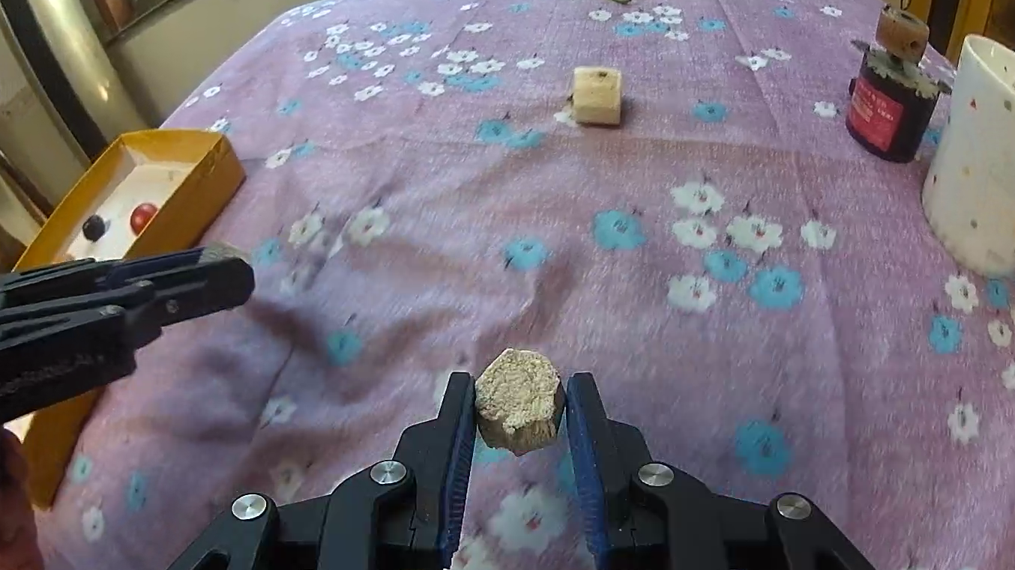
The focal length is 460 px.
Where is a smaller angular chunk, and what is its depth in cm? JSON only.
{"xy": [520, 401], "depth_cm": 11.0}
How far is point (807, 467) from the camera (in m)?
0.130
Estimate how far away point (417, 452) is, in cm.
8.4
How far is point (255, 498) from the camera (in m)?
0.062
